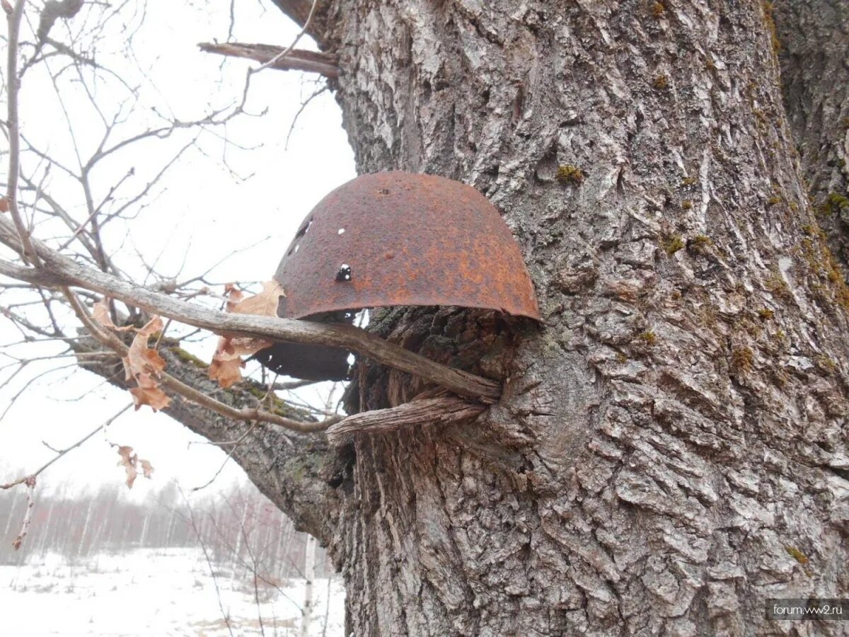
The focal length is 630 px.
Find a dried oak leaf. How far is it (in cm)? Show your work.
Pixel: (243, 344)
Opposite edges: (218, 383), (267, 281)
Span in pixels = √((267 - 218)² + (383 - 281)²) = 113 px
Actual span ≈ 11.2 cm
Depth = focal length × actual span / span in pixels = 630 × 11.2 / 113 = 62.4 cm
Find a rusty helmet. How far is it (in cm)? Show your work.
Pixel: (398, 258)
Opposite edges: (281, 284), (510, 233)
Span in pixels = √((510 - 281)² + (284 - 233)²) = 235 px
Actual span ≈ 22.7 cm
Depth = focal length × actual span / span in pixels = 630 × 22.7 / 235 = 60.9 cm
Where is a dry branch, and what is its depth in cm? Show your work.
Pixel: (405, 417)
Opposite edges: (327, 432), (481, 404)
Span in pixels = √((481 - 327)² + (432 - 404)²) = 157 px
Actual span ≈ 15.8 cm
Depth = focal length × actual span / span in pixels = 630 × 15.8 / 157 = 63.4 cm
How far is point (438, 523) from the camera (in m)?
0.676
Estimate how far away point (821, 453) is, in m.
0.609
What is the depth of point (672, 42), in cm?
76.3
